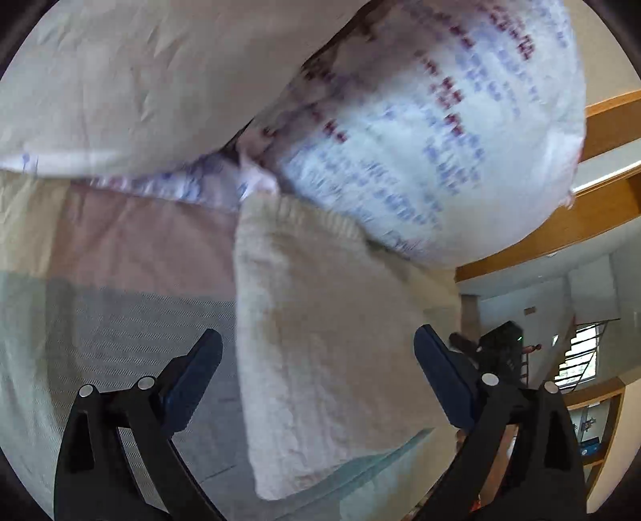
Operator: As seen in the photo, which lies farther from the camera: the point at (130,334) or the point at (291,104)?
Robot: the point at (291,104)
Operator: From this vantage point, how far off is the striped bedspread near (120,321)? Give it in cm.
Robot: around 9.9cm
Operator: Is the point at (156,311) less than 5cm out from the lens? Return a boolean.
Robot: false
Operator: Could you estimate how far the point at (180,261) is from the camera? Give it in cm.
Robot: around 14.1cm
